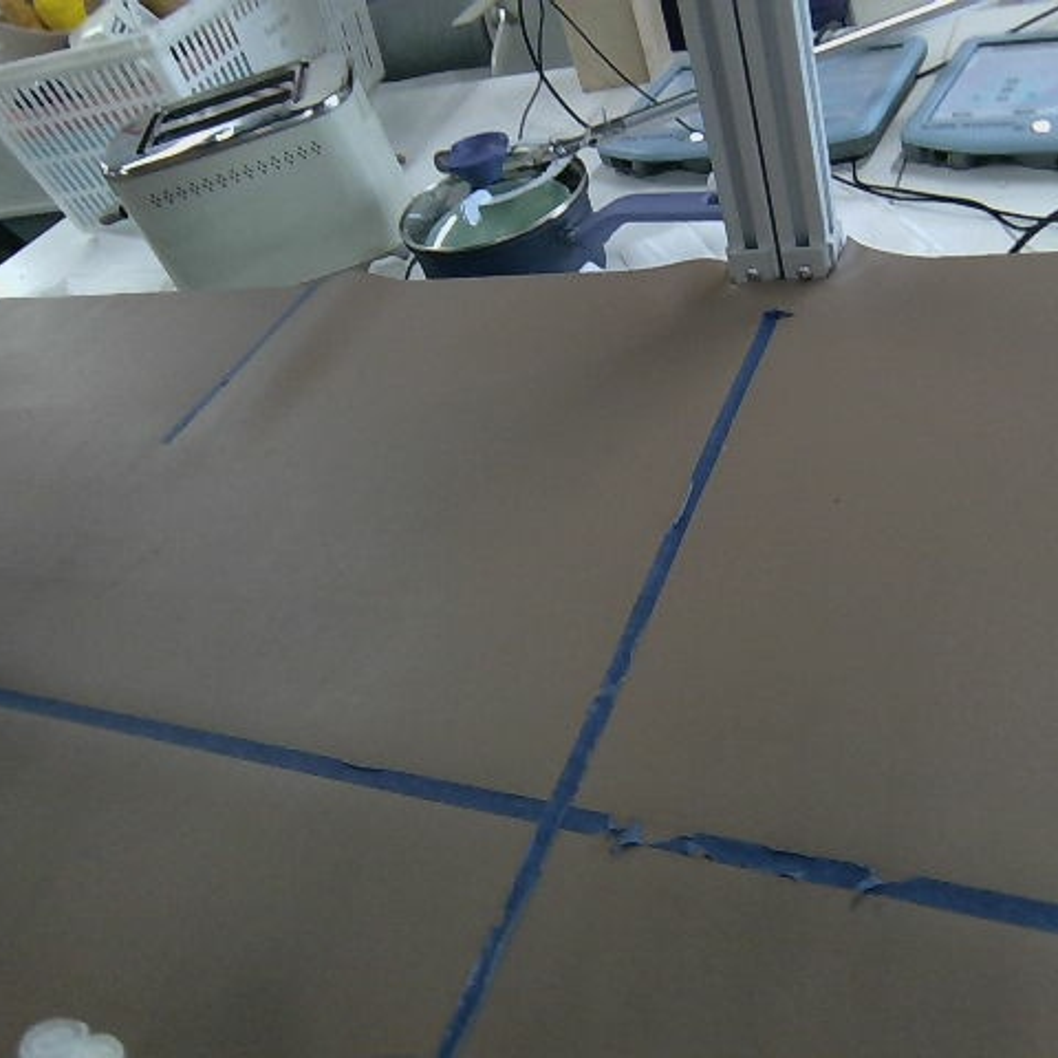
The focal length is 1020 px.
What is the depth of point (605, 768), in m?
0.415
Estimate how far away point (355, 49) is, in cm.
144.8
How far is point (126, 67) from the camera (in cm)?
112.6
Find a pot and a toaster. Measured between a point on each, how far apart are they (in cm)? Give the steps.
Pot: pixel (530, 221), depth ≈ 83.4 cm
Toaster: pixel (261, 181), depth ≈ 93.2 cm
Gap in the image plane ≈ 26.5 cm
Depth gap = 93.2 - 83.4 = 9.8 cm
Straight-line distance = sqrt(gap in the image plane^2 + depth gap^2) = sqrt(26.5^2 + 9.8^2) = 28.3 cm
